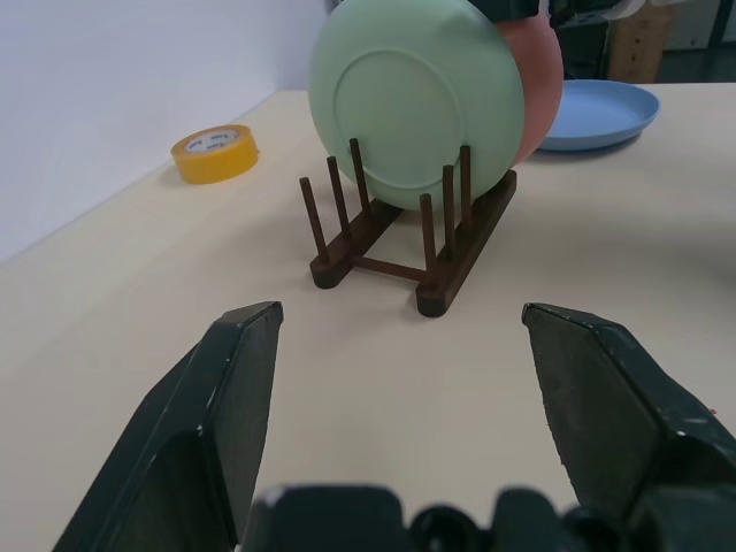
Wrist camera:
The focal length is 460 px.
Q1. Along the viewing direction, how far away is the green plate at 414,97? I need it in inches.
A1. About 12.4 in

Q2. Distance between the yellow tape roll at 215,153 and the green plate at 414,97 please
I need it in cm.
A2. About 32.0 cm

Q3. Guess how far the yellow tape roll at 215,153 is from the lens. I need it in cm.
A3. About 54.8 cm

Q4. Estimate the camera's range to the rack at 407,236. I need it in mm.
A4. About 410 mm

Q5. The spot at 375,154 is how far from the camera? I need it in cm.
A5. About 36.3 cm

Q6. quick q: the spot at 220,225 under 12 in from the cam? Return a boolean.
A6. False

